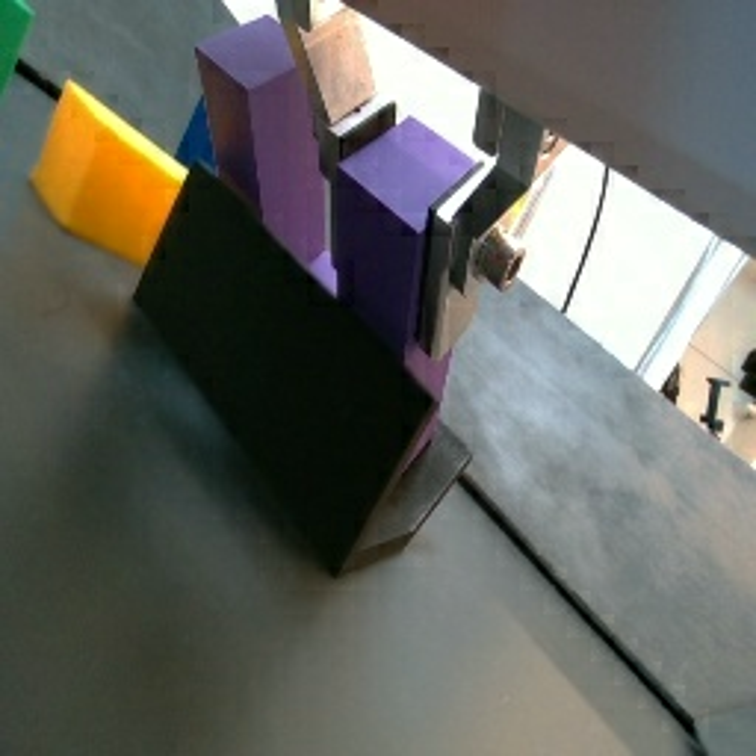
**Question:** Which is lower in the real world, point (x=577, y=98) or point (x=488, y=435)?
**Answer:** It's point (x=488, y=435).

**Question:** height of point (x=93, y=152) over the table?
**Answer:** Its height is 2.7 centimeters.

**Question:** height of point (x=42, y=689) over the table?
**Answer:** It's 0.0 centimeters up.

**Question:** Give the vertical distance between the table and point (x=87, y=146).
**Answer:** It's 2.7 centimeters up.

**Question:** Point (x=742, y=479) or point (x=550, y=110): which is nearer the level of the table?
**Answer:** It's point (x=550, y=110).

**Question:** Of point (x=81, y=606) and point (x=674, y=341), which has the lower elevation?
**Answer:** Point (x=81, y=606) is lower.

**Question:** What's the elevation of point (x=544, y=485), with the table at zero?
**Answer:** Its height is 3.7 centimeters.

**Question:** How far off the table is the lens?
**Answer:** It's 5.9 centimeters up.

